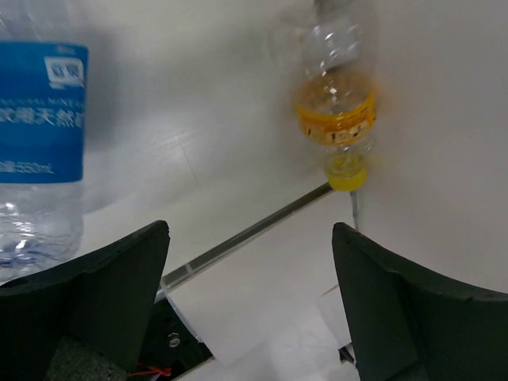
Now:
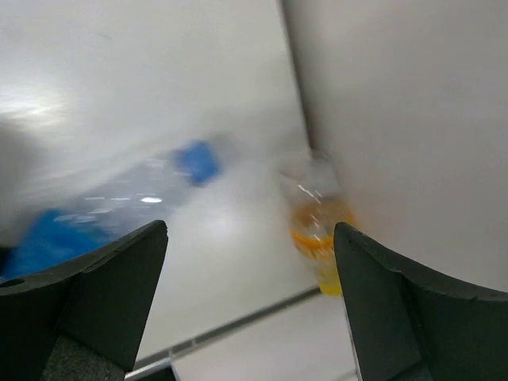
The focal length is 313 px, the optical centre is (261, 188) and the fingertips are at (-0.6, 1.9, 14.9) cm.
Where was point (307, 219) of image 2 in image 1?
[320, 91]
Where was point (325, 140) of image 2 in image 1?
out of view
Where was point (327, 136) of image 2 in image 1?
out of view
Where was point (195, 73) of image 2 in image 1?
out of view
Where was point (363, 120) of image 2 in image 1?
out of view
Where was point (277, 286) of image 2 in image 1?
[279, 188]
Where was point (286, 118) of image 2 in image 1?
out of view
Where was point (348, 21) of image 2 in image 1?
out of view
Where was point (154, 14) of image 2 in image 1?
out of view
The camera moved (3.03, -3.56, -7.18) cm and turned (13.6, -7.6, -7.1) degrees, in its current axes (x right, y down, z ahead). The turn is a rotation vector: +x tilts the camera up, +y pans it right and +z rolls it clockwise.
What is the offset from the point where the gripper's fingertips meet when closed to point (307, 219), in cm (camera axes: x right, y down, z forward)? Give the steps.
Same point in image 1: (320, 91)
Lens distortion: small
Without the rotation = (320, 91) rotated by (-13.6, 7.6, 7.1) degrees = (368, 177)
Disparity in x = 368 - 307 = 61 px
Pixels from centre = 368 - 261 = 107 px
Depth = (focal length · move right - pixels from centre · move ahead) / disparity = (313 · 3.03 - 107 · (-7.18)) / 61 = (948.39 - (-768.26)) / 61 = 1716.65 / 61 = 28.1 cm
Right of the camera = (x - centre x) · depth / focal length = (307 - 261) · 28.1 / 313 = 4.1 cm
Down from the camera = (y - centre y) · depth / focal length = (219 - 188) · 28.1 / 313 = 2.8 cm
Offset = (right, down, depth) - fingertips = (4.1, 2.8, 28.1) - (-0.6, 1.9, 14.9) = (4.7, 0.9, 13.2) cm
Between the fingers? no
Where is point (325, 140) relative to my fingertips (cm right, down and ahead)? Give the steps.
Same point in image 1: out of view, so can't triangulate
Estimated depth ≈ 28.8 cm
Right of the camera = (x - centre x) · depth / focal length = (325 - 261) · 28.8 / 313 = 5.9 cm
Down from the camera = (y - centre y) · depth / focal length = (140 - 188) · 28.8 / 313 = -4.4 cm
Offset = (right, down, depth) - fingertips = (5.9, -4.4, 28.8) - (-0.6, 1.9, 14.9) = (6.5, -6.3, 13.9) cm
Between the fingers? no
